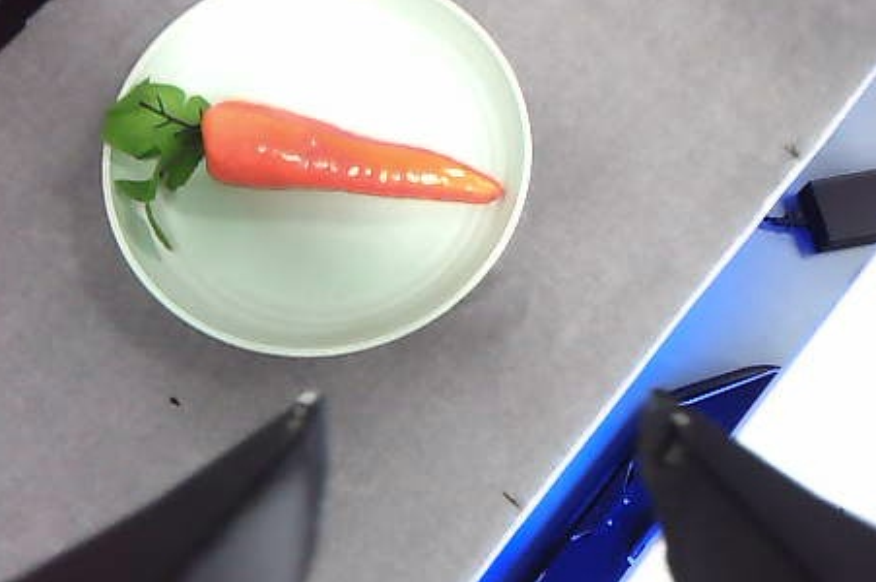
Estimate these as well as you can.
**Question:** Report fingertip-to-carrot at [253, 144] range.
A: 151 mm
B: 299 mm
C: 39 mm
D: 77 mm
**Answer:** B: 299 mm

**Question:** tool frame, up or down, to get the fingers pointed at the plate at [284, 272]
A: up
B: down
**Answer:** B: down

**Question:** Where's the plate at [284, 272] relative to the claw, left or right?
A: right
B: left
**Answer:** B: left

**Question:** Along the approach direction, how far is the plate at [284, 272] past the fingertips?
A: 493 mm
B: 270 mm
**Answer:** B: 270 mm

